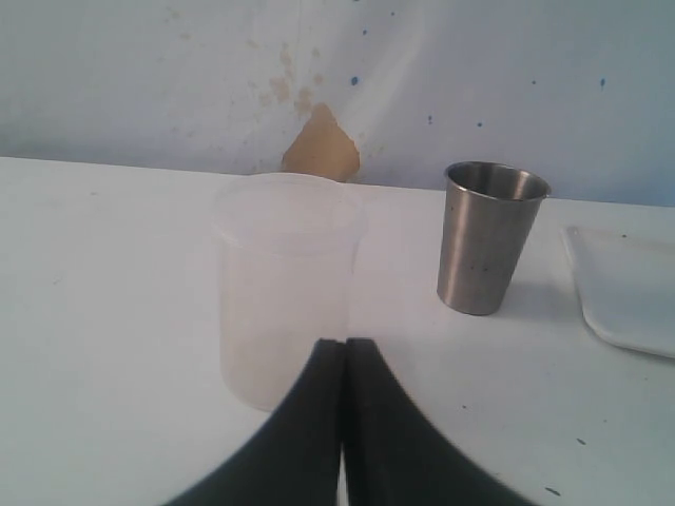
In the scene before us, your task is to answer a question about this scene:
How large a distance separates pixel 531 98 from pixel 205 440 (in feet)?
2.067

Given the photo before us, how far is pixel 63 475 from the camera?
29.9cm

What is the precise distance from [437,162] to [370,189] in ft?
0.386

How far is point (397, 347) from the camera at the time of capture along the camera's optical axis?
16.68 inches

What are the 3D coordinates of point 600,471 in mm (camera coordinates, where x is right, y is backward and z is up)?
(166, -328, -151)

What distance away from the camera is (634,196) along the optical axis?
80.4 centimetres

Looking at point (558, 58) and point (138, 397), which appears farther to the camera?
point (558, 58)

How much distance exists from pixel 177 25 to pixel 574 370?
62.6 cm

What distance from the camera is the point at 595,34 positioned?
2.291ft

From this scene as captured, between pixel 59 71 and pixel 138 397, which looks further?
pixel 59 71

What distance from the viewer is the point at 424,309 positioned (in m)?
0.475

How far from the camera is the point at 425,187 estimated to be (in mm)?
809

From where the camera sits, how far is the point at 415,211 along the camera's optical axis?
68.5 cm

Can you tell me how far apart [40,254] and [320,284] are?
352 millimetres

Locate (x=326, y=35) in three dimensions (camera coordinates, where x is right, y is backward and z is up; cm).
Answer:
(-1.3, -71.7, 26.9)

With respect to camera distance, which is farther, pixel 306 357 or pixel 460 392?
pixel 460 392

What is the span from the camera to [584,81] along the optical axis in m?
0.725
